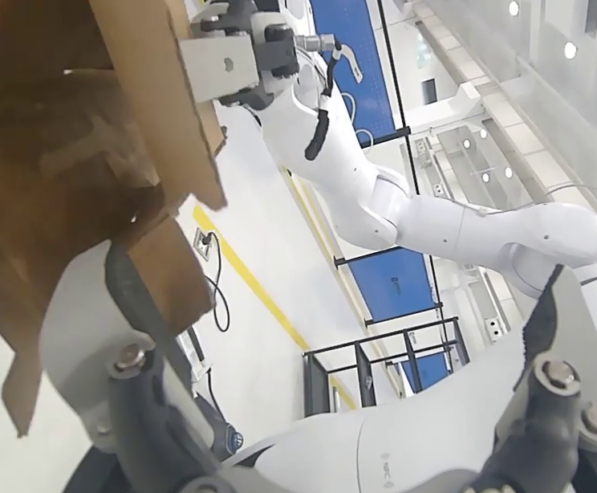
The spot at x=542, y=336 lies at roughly 0.1 metres from the camera.
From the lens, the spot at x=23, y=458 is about 0.3 metres away.
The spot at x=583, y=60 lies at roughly 4.0 metres from the camera.
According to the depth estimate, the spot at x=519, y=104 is 5.2 metres from the camera.
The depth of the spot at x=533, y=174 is 5.0 metres.
